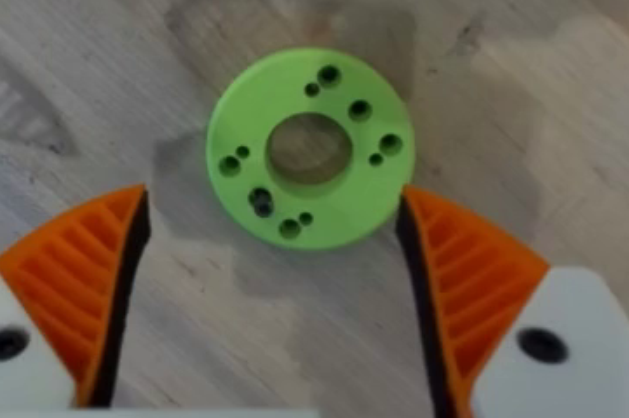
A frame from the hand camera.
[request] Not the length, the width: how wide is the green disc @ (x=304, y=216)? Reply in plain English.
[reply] I'd put it at 0.088 m.
